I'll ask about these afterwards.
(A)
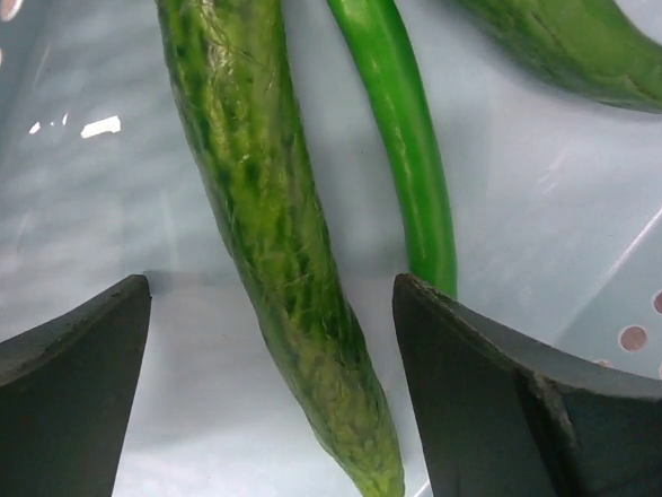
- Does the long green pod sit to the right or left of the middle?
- right
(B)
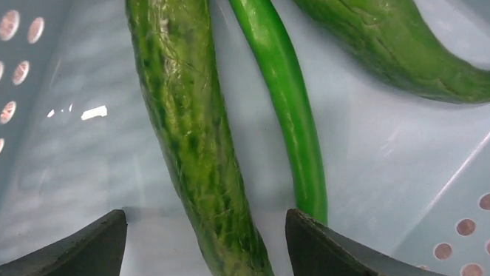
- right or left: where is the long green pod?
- right
